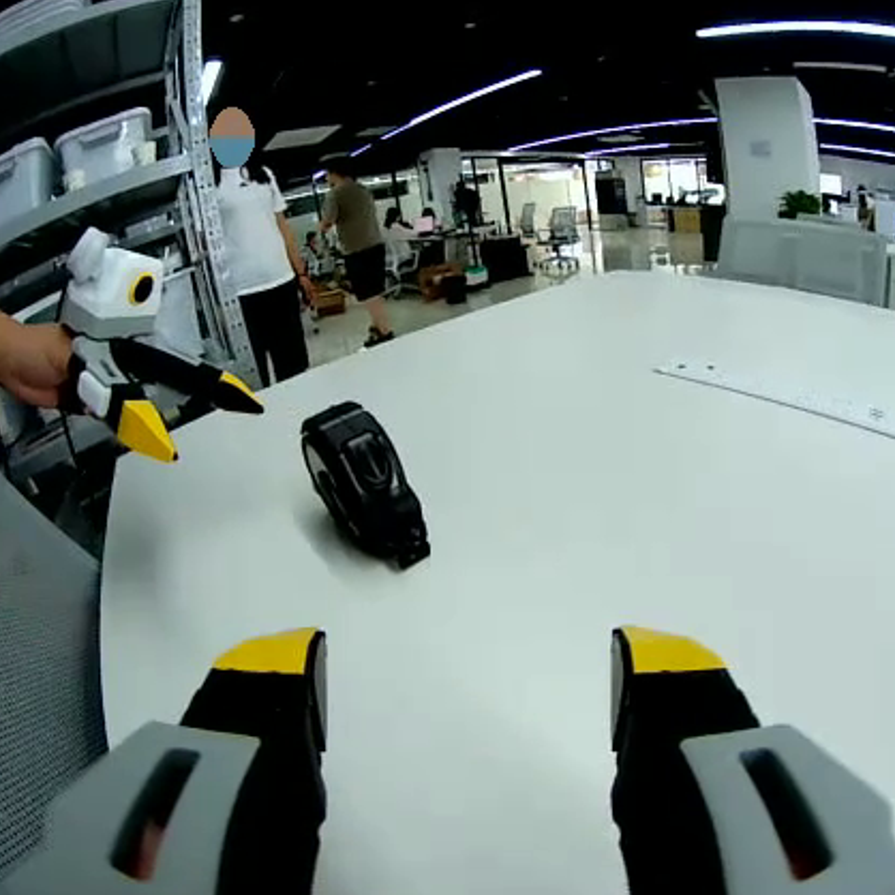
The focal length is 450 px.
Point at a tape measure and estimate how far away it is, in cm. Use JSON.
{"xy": [362, 476], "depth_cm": 25.4}
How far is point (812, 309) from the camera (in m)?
0.63
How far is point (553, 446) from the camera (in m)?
0.36
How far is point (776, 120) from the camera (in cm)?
320.3
